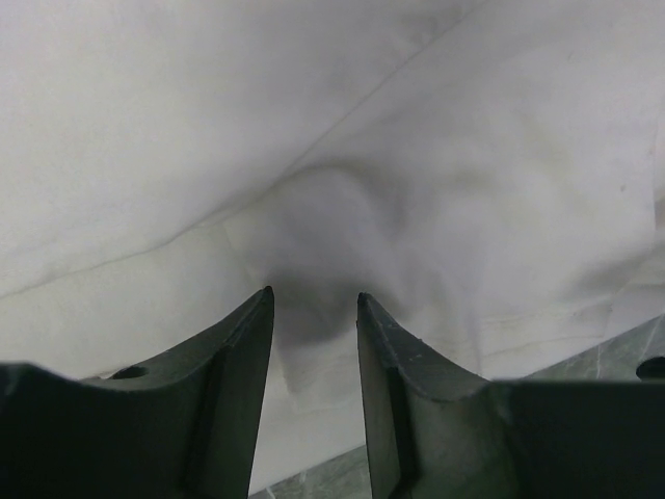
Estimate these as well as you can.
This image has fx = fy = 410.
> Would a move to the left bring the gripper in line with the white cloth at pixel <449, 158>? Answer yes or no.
No.
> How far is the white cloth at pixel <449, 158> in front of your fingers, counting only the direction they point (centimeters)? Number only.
5.2
